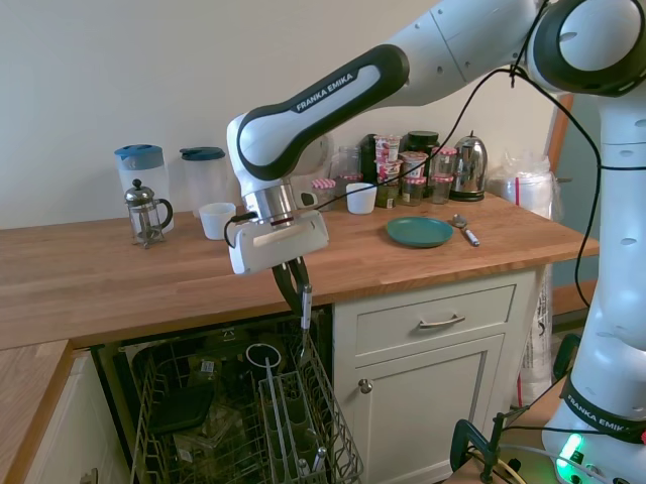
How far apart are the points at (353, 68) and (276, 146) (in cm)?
13.9
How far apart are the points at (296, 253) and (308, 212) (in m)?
0.080
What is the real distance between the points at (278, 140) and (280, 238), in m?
0.197
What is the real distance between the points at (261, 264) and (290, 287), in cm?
7.2
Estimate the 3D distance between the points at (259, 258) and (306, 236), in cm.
11.1
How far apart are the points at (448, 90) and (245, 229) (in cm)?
35.7
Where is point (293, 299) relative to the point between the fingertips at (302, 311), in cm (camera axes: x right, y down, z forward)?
-1.5, -2.3, -1.9
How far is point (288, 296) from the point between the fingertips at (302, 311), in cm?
3.9
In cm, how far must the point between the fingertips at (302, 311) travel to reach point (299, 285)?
4.5
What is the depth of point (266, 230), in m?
0.665
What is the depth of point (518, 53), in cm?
49.4
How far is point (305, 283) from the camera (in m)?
0.712
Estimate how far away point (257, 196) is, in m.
0.656
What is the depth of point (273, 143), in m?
0.534
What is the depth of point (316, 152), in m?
0.608
